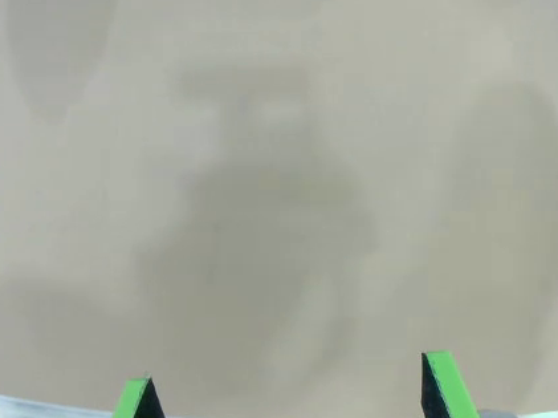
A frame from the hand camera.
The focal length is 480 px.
**Question:** Can you tell how far the spot at pixel column 524, row 29 is from the camera? Answer in mm.
**Answer:** It's 310 mm away.

**Question:** What's the camera's distance to the spot at pixel column 7, row 276? Answer in mm.
**Answer:** Roughly 307 mm from the viewpoint.

**Question:** Roughly how far is the spot at pixel column 247, row 149 from the spot at pixel column 524, row 29 in the actual scene? Answer in mm.
**Answer:** Looks like 224 mm.

**Question:** what is distance of the spot at pixel column 247, row 149 to the camera
Answer in mm.
**Answer:** The spot at pixel column 247, row 149 sits about 309 mm away.

